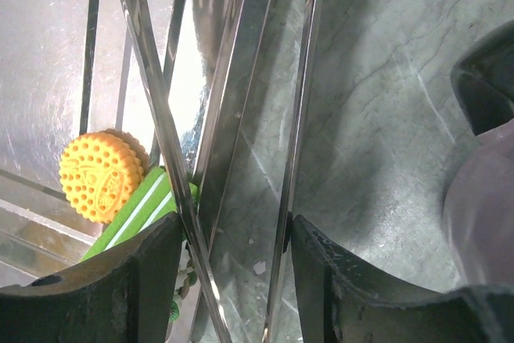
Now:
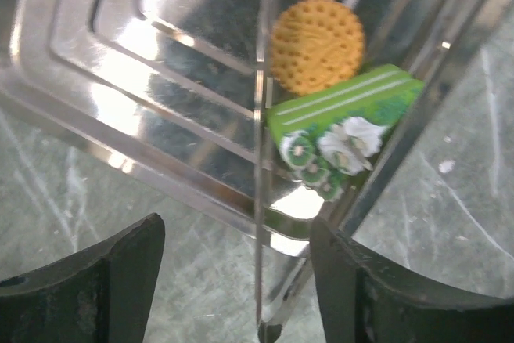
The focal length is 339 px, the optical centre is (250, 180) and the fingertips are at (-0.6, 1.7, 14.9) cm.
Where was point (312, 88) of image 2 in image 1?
[105, 215]
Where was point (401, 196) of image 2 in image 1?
[229, 300]
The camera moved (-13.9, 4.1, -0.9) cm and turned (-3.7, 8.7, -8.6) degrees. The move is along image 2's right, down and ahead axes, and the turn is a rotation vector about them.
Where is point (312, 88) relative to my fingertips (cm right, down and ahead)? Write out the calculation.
Same point in image 1: (105, 215)
Lens distortion: small
Corrected for the turn = (105, 215) rotated by (3.7, -8.7, 8.6) degrees = (38, 167)
Parallax in x = 38 - 312 = -274 px
Pixels from centre = 38 - 250 = -212 px
Depth = (focal length * move right - pixels from centre * move ahead) / parallax = (339 * (-13.9) - (-212) * (-0.9)) / (-274) = (-4712.1 - 190.8) / (-274) = -4902.9 / (-274) = 17.9 cm
Right of the camera = (x - centre x) * depth / focal length = (312 - 250) * 17.9 / 339 = 3.3 cm
Down from the camera = (y - centre y) * depth / focal length = (88 - 180) * 17.9 / 339 = -4.9 cm
From the fingertips = (right, down, depth) - fingertips = (3.3, -4.9, 17.9) - (-0.6, 1.7, 14.9) = (3.9, -6.6, 3.0) cm
Is that point where the fingertips would close? no
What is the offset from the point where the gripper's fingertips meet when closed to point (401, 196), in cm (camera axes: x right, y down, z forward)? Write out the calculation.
Same point in image 1: (229, 300)
Lens distortion: small
Corrected for the turn = (229, 300) rotated by (3.7, -8.7, 8.6) degrees = (161, 270)
Parallax in x = 161 - 401 = -240 px
Pixels from centre = 161 - 250 = -89 px
Depth = (focal length * move right - pixels from centre * move ahead) / parallax = (339 * (-13.9) - (-89) * (-0.9)) / (-240) = (-4712.1 - 80.1) / (-240) = -4792.2 / (-240) = 20.0 cm
Right of the camera = (x - centre x) * depth / focal length = (401 - 250) * 20.0 / 339 = 8.9 cm
Down from the camera = (y - centre y) * depth / focal length = (196 - 180) * 20.0 / 339 = 0.9 cm
From the fingertips = (right, down, depth) - fingertips = (8.9, 0.9, 20.0) - (-0.6, 1.7, 14.9) = (9.5, -0.8, 5.1) cm
Is that point where the fingertips would close? no
